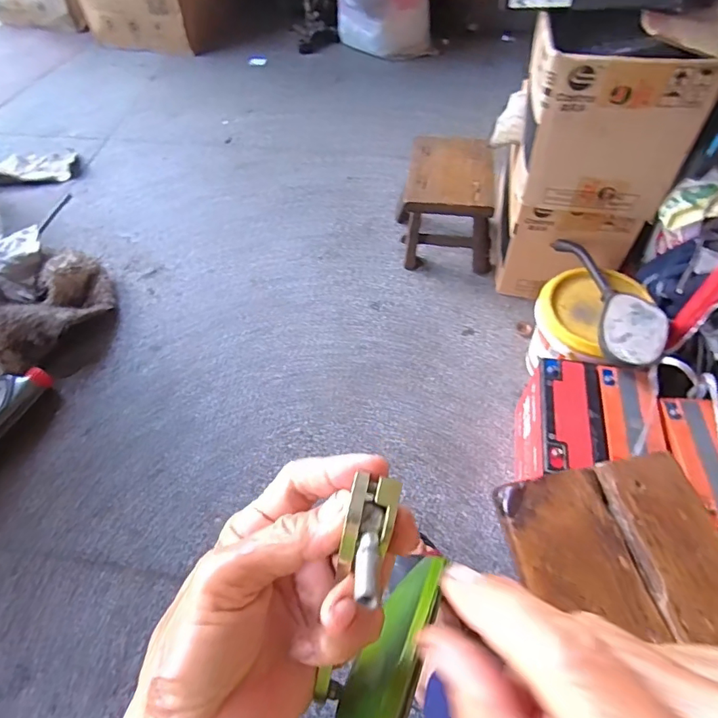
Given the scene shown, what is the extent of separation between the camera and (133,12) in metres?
1.538

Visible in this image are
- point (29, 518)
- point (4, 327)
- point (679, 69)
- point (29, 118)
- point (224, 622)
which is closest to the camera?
point (224, 622)

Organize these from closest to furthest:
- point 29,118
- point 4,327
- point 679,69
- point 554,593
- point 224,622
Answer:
1. point 224,622
2. point 554,593
3. point 679,69
4. point 4,327
5. point 29,118

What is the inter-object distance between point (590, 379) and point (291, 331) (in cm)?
54.9

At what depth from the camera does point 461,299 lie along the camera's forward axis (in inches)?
39.22

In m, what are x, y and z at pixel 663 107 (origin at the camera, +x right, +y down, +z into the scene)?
(0.384, -0.317, 0.611)

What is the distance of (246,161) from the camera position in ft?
4.217

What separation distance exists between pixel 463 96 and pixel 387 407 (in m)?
1.041

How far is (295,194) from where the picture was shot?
1.200m

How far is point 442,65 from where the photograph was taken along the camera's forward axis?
1514 mm

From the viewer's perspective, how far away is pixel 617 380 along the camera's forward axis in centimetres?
68.7

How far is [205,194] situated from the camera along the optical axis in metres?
1.211

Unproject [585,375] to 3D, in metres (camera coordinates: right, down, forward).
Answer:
(0.324, 0.024, 0.698)

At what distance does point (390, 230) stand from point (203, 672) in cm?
103.2

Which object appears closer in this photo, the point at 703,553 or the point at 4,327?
the point at 703,553

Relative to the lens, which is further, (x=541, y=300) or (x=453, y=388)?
(x=453, y=388)

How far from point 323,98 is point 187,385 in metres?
1.048

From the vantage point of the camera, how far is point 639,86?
59.6cm

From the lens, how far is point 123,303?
100.3 cm

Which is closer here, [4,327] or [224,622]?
[224,622]

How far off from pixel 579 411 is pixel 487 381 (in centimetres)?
23.7

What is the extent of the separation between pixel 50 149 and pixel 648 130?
1.421 m

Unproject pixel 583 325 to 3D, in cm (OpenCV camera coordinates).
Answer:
(34.6, -5.3, 75.0)
